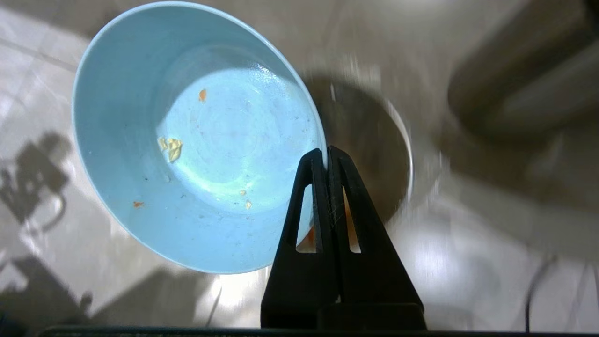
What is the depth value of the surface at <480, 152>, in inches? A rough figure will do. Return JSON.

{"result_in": 24}

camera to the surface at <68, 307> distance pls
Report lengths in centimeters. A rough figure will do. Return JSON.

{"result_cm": 61}

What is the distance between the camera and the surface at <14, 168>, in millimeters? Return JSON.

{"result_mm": 670}

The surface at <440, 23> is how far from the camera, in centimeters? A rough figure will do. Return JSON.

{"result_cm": 67}

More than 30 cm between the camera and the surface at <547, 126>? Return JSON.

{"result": true}

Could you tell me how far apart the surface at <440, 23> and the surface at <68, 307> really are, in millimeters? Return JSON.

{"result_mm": 994}

